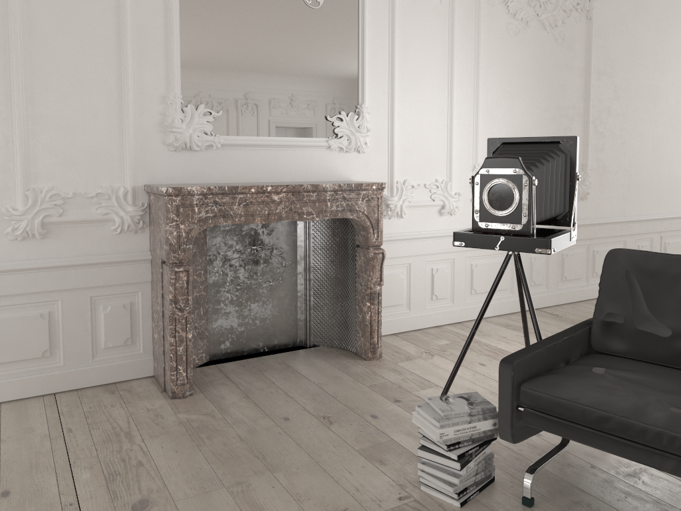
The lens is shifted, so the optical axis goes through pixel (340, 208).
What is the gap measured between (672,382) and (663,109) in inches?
193

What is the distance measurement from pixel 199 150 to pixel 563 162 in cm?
224

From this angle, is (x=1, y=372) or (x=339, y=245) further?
(x=339, y=245)

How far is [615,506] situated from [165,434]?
82.4 inches

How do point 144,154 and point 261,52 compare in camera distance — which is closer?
point 144,154

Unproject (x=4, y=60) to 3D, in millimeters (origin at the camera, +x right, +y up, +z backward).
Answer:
(-1879, 824, -3285)

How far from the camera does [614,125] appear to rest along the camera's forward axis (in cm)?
595

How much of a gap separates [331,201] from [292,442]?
154cm

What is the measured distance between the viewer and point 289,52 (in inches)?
163

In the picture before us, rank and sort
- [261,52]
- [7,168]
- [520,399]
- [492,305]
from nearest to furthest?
[520,399]
[7,168]
[261,52]
[492,305]

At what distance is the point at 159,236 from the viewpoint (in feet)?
11.5

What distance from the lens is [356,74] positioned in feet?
14.5

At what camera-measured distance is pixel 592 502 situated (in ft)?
7.85

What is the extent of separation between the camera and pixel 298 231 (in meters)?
4.38

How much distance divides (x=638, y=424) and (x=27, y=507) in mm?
2345

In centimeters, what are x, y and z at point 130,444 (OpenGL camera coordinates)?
(-103, -116, -288)

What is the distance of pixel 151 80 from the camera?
369cm

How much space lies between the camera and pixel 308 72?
4222mm

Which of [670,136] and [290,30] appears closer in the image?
[290,30]

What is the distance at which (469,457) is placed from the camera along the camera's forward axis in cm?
239

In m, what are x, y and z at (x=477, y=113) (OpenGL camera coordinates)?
(1.16, 0.81, -5.01)

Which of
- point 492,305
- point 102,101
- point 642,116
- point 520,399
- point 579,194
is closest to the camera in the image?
point 520,399

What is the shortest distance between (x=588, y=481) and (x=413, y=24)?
340 centimetres
